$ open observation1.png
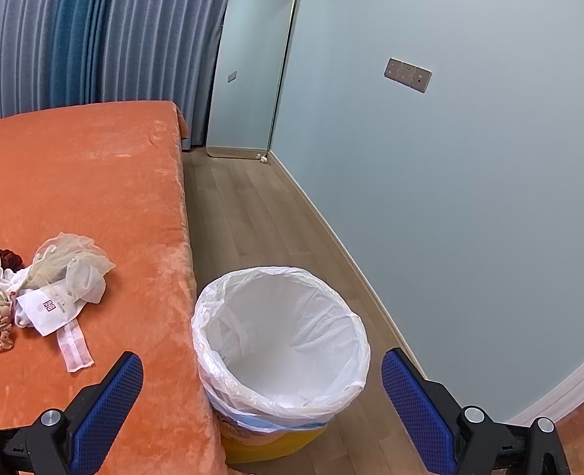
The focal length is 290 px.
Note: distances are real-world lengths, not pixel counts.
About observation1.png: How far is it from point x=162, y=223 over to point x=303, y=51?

1.726 m

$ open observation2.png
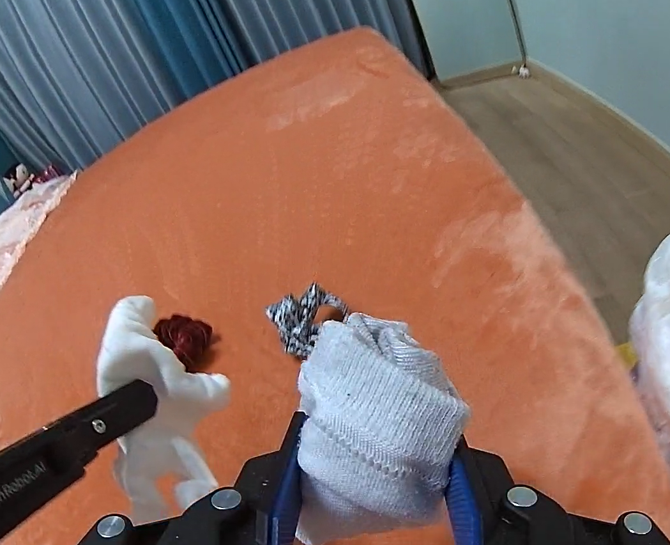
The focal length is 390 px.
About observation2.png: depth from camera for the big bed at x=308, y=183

0.495 m

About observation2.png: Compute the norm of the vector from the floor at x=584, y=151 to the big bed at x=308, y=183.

1.107 m

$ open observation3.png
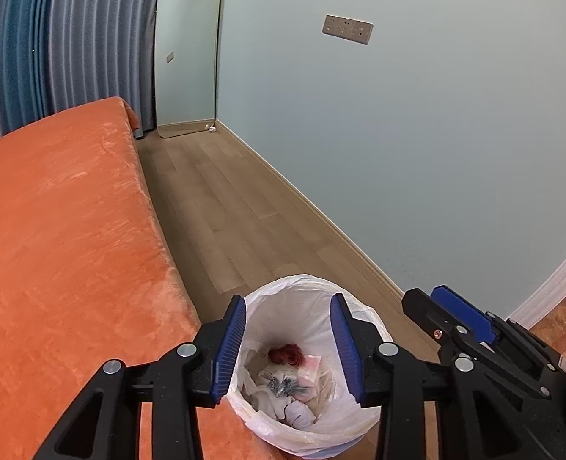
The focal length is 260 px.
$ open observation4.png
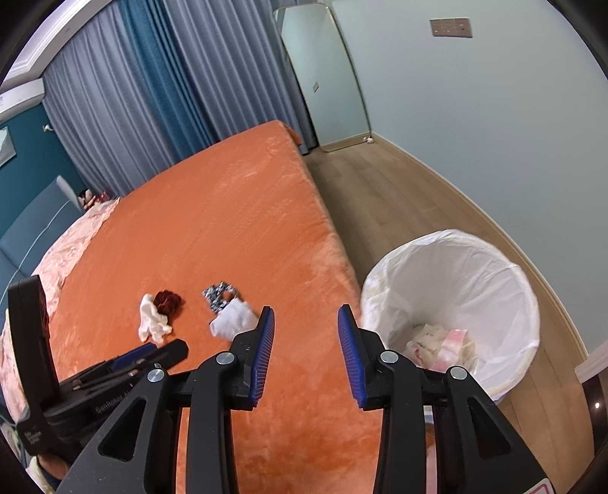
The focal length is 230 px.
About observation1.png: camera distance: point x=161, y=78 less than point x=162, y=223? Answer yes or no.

No

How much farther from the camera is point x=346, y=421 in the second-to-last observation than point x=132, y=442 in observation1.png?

0.053 m

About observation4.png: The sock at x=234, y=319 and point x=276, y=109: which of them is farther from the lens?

Point x=276, y=109

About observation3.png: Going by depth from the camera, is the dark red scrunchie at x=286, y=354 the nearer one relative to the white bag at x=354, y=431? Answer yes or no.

No

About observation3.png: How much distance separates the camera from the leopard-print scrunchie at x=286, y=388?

0.430 m

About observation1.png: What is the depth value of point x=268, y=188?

1.879 m

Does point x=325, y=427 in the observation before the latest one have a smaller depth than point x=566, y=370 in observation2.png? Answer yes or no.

No

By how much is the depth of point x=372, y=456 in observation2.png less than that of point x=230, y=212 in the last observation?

0.530 m

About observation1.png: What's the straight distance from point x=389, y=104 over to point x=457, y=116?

0.347 m

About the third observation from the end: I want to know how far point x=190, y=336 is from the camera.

0.344 m

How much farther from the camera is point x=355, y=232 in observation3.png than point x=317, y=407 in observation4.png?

0.904 m

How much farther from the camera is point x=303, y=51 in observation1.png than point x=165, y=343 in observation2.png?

1.370 m

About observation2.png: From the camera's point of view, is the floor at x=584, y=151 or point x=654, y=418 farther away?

The floor at x=584, y=151

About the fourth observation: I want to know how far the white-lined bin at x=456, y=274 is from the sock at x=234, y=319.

0.365 m

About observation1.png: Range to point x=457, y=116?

0.825 m

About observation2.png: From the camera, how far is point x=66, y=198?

1.342 m

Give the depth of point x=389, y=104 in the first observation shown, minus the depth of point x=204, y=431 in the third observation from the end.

0.815 m

